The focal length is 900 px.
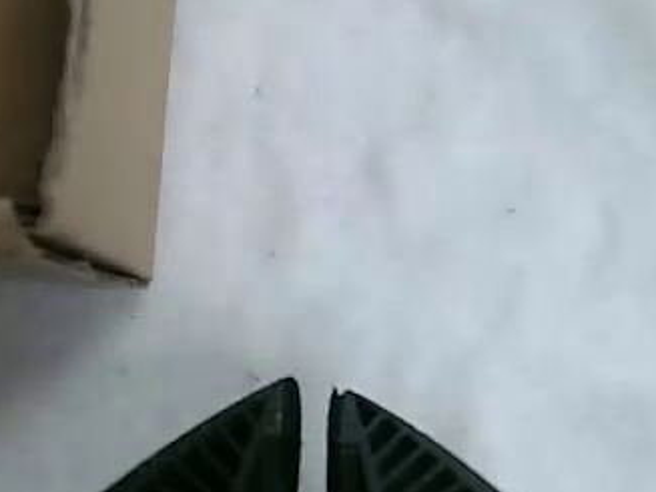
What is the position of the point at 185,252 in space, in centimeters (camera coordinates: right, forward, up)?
(-2.5, 15.8, -0.1)

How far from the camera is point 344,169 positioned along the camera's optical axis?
6.26 inches

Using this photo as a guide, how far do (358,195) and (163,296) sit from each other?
0.038 m

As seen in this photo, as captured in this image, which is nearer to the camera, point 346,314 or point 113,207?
point 113,207

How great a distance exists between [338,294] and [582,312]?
42 mm

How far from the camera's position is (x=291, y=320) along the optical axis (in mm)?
156

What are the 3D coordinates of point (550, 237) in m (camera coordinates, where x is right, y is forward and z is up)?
(0.038, 0.155, 0.001)

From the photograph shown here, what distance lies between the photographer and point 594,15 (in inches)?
6.32

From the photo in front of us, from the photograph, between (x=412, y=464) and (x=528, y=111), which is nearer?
(x=412, y=464)

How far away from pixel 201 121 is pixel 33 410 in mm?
58

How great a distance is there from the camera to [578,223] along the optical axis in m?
0.155

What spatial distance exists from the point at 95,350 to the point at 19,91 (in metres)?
0.047

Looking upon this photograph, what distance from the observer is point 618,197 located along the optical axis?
0.510 feet

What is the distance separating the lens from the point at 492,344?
0.153m

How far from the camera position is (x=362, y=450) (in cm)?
12.1

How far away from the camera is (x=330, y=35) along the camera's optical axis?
163 millimetres

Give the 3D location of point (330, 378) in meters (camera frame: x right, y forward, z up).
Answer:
(0.000, 0.154, -0.023)

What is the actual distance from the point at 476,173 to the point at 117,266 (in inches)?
2.50

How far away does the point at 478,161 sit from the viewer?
15.8 cm

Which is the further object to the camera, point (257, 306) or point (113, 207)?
point (257, 306)

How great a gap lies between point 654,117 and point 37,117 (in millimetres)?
107
